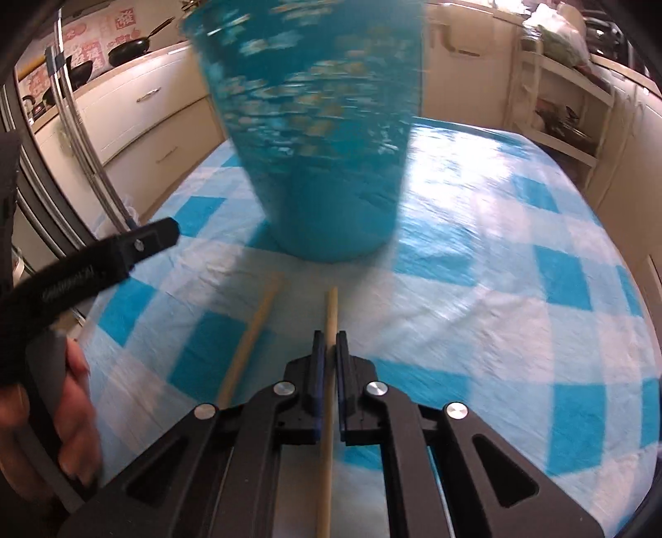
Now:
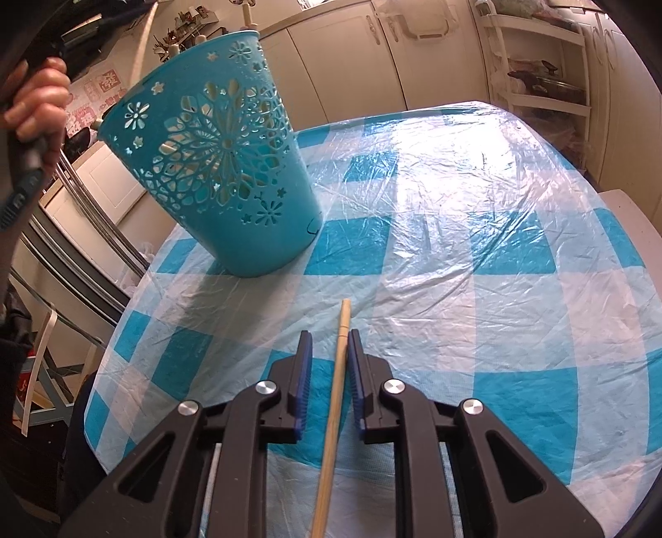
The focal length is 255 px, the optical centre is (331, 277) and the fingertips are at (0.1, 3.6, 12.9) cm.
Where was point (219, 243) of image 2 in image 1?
[285, 210]
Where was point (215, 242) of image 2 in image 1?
[282, 209]
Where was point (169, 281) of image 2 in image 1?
[185, 246]
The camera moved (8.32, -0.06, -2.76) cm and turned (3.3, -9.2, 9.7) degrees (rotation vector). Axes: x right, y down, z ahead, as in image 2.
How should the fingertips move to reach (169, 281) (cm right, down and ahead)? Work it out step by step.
In image 1: (185, 246)
Lens distortion: too large to triangulate
Depth by eye: about 24.4 cm
Right of the camera: about -18.1 cm
Down from the camera: about 0.5 cm
Offset = (right, down, depth) - fingertips = (-18.1, 0.5, 24.4) - (0.1, 3.6, 12.9) = (-18.2, -3.1, 11.5) cm
Between the fingers? no
